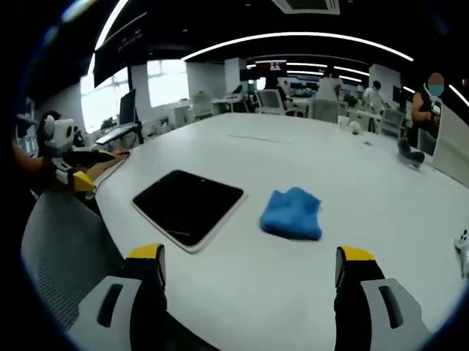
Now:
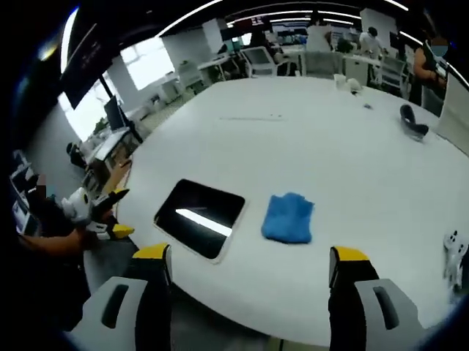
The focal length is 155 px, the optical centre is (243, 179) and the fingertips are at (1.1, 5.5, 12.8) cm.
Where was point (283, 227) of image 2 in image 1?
[286, 216]
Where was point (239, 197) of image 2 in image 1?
[237, 189]
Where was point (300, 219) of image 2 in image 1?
[306, 214]
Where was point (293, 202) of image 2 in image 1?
[299, 196]
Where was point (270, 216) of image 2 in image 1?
[271, 208]
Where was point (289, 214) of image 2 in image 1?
[294, 206]
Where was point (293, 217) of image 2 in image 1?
[299, 210]
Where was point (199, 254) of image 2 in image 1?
[174, 239]
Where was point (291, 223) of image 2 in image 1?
[296, 214]
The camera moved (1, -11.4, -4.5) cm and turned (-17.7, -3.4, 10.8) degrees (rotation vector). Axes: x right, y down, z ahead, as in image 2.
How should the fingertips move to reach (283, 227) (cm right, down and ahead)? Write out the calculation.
Match in image 1: (286, 216)
Lens distortion: small
Corrected for the turn = (286, 216) rotated by (17.7, 3.4, -10.8) degrees = (297, 158)
Parallax in y = 158 - 227 = -69 px
Pixels from centre = 158 - 179 = -21 px
Depth = (focal length * move down - pixels from centre * move ahead) / parallax = (155 * (-11.4) - (-21) * (-4.5)) / (-69) = (-1767 - 94.5) / (-69) = -1861.5 / (-69) = 27.0 cm
Right of the camera ~ 7.3 cm
Down from the camera ~ 8.9 cm
From the fingertips = (right, down, depth) - fingertips = (7.3, 8.9, 27.0) - (1.1, 5.5, 12.8) = (6.2, 3.4, 14.2) cm
Is that point where the fingertips would close? no
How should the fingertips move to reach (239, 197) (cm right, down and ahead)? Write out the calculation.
Match in image 1: (237, 189)
Lens distortion: small
Corrected for the turn = (237, 189) rotated by (17.7, 3.4, -10.8) degrees = (244, 141)
Parallax in y = 141 - 197 = -56 px
Pixels from centre = 141 - 179 = -38 px
Depth = (focal length * move down - pixels from centre * move ahead) / parallax = (155 * (-11.4) - (-38) * (-4.5)) / (-56) = (-1767 - 171) / (-56) = -1938 / (-56) = 34.6 cm
Right of the camera ~ -0.8 cm
Down from the camera ~ 4.2 cm
From the fingertips = (right, down, depth) - fingertips = (-0.8, 4.2, 34.6) - (1.1, 5.5, 12.8) = (-1.9, -1.3, 21.8) cm
Is that point where the fingertips would close? no
